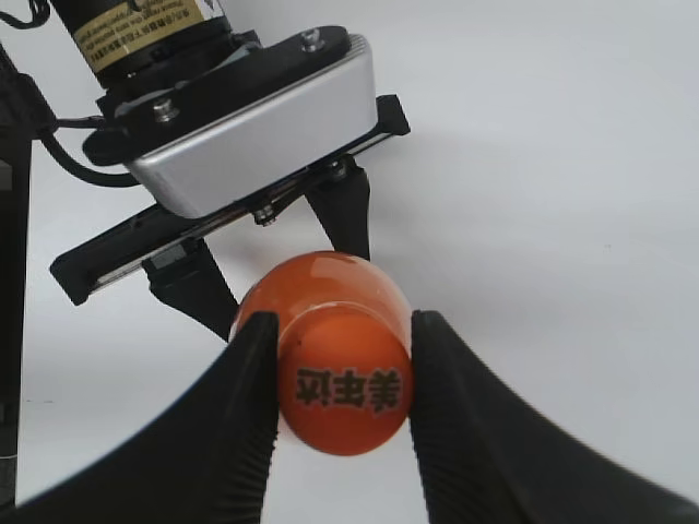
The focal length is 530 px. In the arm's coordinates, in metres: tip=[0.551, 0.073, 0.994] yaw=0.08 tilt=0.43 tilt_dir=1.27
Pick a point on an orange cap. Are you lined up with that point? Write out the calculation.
Orange cap: at (346, 384)
Where the gripper would land: (347, 354)
Offset right in the image ≈ -0.002 m
Offset up in the image ≈ -0.003 m
Image right, in the arm's axes = (cos(yaw), sin(yaw)) = (cos(0.08), sin(0.08)) = (0.997, 0.080)
Image up, in the arm's axes = (-sin(yaw), cos(yaw)) = (-0.080, 0.997)
Move = offset right * image right + offset up * image up = -0.002 * (0.997, 0.080) + (-0.003) * (-0.080, 0.997) = (-0.002, -0.003) m
New position = tip + move = (0.551, 0.073) + (-0.002, -0.003) = (0.549, 0.070) m
Distance to move = sqrt((-0.002)^2 + (-0.003)^2) = 0.004 m
Lined up (within 0.02 m)? 0.004 < 0.02, so yes
